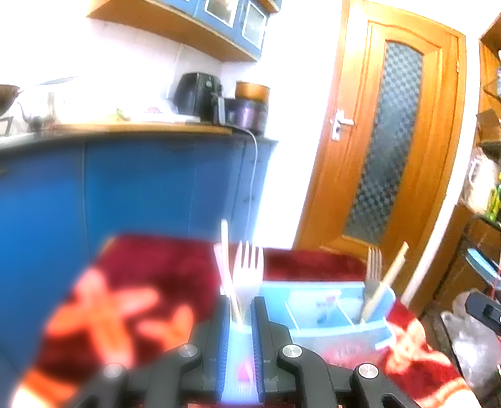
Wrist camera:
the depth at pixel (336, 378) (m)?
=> 0.062 m
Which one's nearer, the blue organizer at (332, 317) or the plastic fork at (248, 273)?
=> The plastic fork
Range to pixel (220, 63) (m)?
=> 1.580 m
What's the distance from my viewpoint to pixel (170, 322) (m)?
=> 0.263 m
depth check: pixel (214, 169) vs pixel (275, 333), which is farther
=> Pixel (214, 169)
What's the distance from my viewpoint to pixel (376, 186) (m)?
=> 1.312 m
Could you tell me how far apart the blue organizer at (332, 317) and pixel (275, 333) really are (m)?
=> 0.180 m
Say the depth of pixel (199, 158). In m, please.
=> 0.941 m
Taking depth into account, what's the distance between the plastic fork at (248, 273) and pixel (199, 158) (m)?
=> 0.802 m
